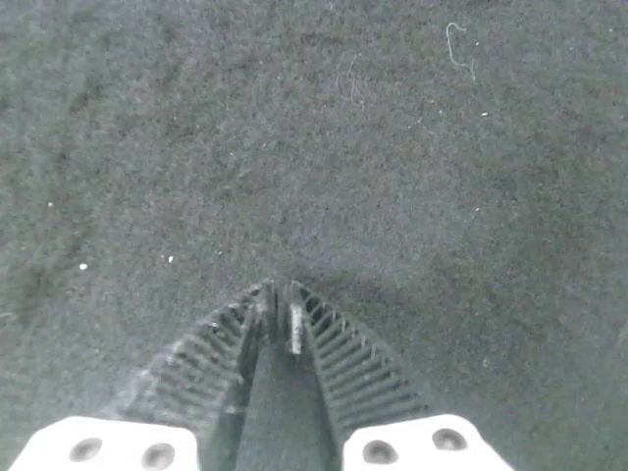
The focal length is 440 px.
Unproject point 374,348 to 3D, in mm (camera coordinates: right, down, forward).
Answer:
(15, 27, 101)

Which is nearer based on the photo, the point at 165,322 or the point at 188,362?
the point at 188,362

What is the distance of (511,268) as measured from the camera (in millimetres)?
144

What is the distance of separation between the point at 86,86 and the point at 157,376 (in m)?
0.091

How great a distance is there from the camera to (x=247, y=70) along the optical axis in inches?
5.46

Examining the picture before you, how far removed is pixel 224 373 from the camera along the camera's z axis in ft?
0.305

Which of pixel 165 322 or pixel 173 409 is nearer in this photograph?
pixel 173 409

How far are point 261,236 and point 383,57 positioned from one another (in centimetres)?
7.0

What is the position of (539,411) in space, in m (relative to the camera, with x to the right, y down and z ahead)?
(0.074, 0.058, 0.143)

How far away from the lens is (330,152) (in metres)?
0.140

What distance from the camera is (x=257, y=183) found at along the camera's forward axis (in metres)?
0.137

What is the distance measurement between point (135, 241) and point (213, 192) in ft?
0.089

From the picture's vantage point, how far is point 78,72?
133mm

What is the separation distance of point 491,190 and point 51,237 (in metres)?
0.135

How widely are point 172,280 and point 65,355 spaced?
37 millimetres

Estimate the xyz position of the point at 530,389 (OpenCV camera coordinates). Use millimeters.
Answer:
(71, 51, 143)

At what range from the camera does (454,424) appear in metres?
0.079

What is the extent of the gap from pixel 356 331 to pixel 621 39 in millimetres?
139

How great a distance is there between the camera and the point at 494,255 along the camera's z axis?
14.4 cm

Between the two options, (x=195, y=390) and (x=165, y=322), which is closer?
(x=195, y=390)

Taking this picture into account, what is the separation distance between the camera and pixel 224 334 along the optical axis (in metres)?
0.104
